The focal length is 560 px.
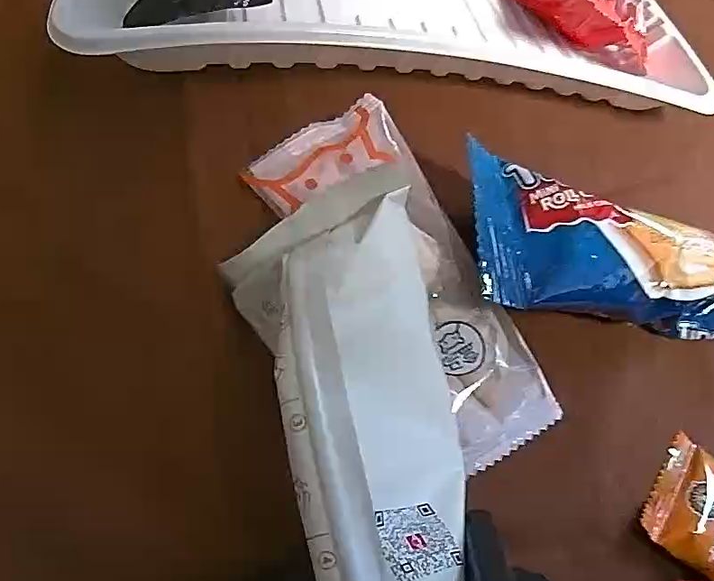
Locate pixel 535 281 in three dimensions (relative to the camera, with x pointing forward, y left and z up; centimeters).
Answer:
(13.4, -4.4, 0.3)

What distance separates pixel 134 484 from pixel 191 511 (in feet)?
0.049

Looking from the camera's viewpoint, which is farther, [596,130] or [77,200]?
[596,130]

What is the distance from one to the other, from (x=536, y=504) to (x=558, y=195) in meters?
0.086

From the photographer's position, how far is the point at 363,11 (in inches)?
8.42

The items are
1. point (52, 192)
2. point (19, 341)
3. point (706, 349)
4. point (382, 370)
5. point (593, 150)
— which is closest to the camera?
point (382, 370)

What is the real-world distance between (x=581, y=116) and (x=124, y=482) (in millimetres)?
214

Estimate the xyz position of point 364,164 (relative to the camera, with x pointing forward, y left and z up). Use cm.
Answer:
(15.5, -0.2, 3.6)

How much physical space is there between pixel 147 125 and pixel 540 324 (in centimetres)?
13.7

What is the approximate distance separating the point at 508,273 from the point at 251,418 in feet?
0.236

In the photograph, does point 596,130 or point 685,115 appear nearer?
point 596,130

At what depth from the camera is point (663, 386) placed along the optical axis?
16.2cm

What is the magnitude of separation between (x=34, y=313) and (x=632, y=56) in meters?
0.263

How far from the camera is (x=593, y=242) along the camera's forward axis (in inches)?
5.45

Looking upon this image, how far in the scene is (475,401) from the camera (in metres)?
0.139

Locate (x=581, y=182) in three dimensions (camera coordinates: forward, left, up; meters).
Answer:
(0.195, -0.083, 0.043)

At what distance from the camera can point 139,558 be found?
0.354 ft

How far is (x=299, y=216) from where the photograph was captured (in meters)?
0.125

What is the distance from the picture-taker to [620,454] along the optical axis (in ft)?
0.482

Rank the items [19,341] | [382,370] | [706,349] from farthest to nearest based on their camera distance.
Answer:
1. [706,349]
2. [19,341]
3. [382,370]

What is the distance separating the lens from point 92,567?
0.104 m

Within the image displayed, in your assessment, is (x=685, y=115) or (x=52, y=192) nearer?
(x=52, y=192)

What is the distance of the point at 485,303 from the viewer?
0.481ft
